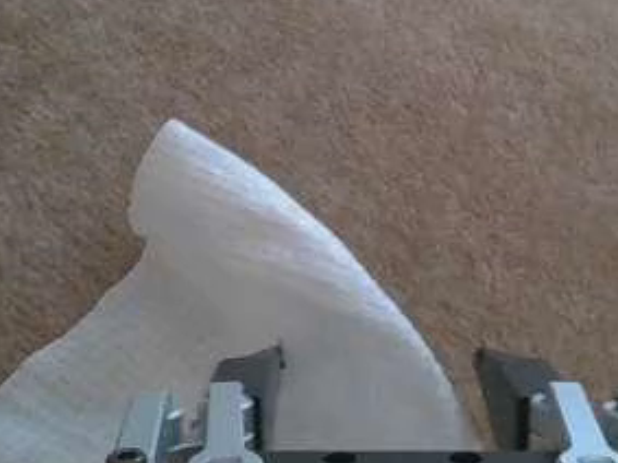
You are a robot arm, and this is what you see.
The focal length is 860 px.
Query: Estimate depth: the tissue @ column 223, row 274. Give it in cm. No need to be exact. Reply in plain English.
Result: I'd say 24 centimetres.
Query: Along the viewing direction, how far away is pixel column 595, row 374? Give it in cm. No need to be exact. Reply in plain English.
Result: It's 32 centimetres away.
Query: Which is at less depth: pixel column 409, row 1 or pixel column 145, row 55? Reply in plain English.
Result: Pixel column 145, row 55 is nearer the lens.
